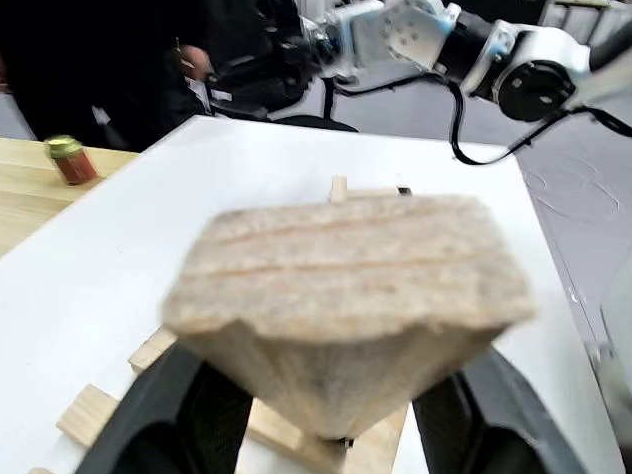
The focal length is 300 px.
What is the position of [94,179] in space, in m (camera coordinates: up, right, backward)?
(0.092, -0.357, -0.508)

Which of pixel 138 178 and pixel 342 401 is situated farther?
pixel 138 178

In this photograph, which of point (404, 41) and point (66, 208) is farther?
point (66, 208)

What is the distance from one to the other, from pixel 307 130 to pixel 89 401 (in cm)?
57.4

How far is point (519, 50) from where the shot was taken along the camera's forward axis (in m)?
0.29

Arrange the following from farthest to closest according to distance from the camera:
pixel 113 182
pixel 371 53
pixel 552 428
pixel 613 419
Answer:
pixel 113 182
pixel 371 53
pixel 613 419
pixel 552 428

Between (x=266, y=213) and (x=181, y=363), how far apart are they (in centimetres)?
3.6

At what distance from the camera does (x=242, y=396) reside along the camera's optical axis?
7.7 centimetres

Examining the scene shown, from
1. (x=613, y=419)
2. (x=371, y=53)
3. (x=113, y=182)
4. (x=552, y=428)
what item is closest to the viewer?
(x=552, y=428)

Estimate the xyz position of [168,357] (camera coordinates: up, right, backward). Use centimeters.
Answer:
(-2.6, -3.1, -6.4)

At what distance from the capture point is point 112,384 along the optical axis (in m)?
0.27

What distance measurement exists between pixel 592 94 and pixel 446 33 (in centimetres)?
14.4

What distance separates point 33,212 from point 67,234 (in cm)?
9.9

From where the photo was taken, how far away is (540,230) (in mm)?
424

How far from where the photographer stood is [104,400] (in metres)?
0.23

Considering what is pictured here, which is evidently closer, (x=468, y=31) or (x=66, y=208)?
(x=468, y=31)

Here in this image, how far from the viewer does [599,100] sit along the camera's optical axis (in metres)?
0.28

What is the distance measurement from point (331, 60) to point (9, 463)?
46.5 cm

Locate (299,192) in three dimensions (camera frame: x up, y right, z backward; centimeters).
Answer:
(6.9, -2.6, -48.2)

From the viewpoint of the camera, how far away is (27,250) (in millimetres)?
383

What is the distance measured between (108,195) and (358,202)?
519 millimetres

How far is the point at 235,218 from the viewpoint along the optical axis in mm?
63

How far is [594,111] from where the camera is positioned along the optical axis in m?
0.29
